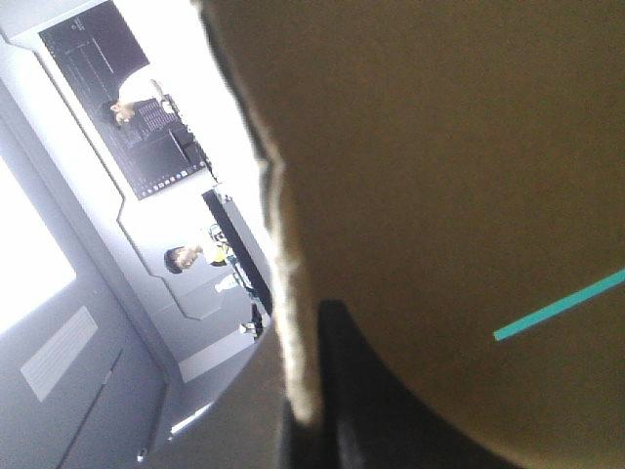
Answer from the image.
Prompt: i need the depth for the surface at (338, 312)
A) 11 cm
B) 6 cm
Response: A

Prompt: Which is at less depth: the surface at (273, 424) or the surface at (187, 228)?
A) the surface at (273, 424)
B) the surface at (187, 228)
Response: A

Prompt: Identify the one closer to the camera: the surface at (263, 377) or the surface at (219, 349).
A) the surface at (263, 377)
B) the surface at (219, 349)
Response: A

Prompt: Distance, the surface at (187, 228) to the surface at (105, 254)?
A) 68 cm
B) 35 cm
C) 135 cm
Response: A

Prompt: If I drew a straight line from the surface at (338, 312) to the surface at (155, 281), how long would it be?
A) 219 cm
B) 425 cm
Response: B

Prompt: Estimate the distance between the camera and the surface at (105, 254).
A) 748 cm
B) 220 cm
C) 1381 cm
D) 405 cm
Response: D

